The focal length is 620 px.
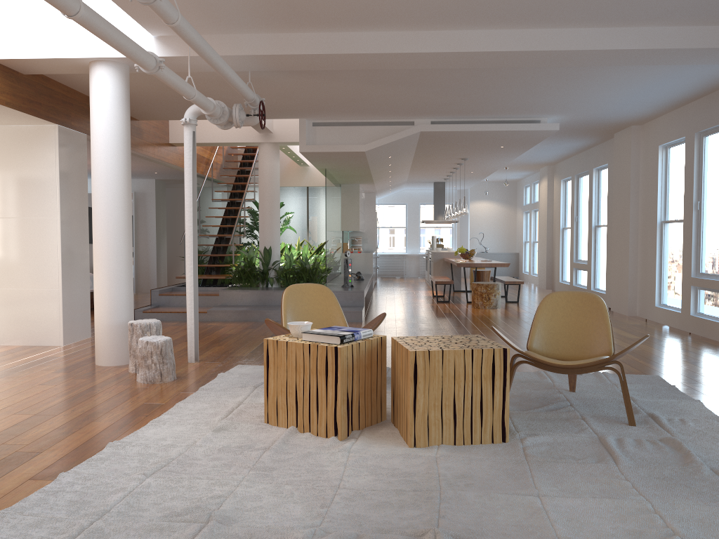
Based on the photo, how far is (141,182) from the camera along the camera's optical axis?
12.9 meters

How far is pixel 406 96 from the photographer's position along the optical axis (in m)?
7.00

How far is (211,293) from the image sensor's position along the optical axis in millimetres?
9207

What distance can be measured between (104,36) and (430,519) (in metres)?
2.96

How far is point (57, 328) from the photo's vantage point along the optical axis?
6.45 metres

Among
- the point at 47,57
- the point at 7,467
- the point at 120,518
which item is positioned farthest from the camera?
the point at 47,57

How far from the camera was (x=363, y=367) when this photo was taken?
140 inches

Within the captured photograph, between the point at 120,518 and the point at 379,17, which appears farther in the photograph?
the point at 379,17

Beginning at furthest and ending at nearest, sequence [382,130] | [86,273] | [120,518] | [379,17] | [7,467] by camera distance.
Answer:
[382,130], [86,273], [379,17], [7,467], [120,518]

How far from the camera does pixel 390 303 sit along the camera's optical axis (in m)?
10.7

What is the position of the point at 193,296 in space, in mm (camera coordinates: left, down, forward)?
(1474, 240, 5529)

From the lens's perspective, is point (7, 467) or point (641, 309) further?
point (641, 309)

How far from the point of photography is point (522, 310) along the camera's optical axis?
31.6 feet

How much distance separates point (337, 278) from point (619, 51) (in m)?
7.21

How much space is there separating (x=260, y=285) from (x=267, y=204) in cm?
126

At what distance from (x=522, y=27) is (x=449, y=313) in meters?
5.01

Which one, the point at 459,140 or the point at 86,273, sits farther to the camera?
the point at 459,140

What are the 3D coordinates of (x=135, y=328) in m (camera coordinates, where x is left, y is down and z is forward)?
(1.85, 0.49, 5.13)

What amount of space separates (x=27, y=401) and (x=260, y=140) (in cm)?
599

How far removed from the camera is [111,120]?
533cm

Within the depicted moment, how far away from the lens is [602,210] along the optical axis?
10.7 metres

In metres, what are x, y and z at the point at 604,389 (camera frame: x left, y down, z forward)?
(-1.78, 0.87, 4.52)

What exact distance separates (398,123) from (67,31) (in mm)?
4349
